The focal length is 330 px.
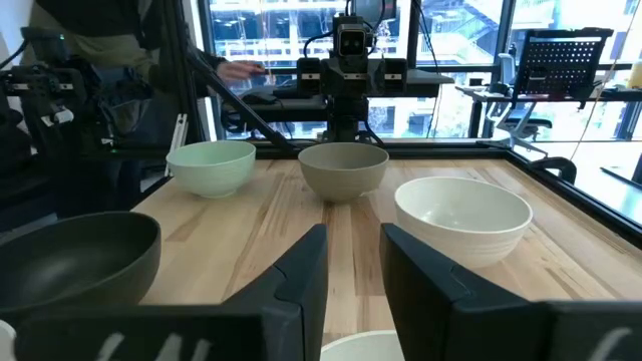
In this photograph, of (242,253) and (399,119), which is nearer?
(242,253)

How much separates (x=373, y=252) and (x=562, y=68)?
2528 millimetres

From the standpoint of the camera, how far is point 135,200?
0.585 m

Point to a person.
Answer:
(120,50)

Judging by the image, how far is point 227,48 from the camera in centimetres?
338.0

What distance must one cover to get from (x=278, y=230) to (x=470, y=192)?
0.910 ft

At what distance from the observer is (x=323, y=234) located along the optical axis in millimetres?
96

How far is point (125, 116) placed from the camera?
90.8 centimetres

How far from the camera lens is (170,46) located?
27.31 inches

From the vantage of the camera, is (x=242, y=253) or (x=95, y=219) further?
(x=242, y=253)

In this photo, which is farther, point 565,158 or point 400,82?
point 565,158

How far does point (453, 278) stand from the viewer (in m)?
0.068

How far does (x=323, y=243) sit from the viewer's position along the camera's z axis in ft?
0.296

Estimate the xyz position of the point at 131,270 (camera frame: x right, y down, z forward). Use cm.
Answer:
(-16.4, 7.5, 27.2)

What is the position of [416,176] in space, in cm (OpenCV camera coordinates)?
(18.5, -0.8, 67.1)

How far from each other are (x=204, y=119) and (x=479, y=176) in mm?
650

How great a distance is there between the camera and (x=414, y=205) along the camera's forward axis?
423 mm

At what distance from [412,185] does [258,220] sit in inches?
9.55
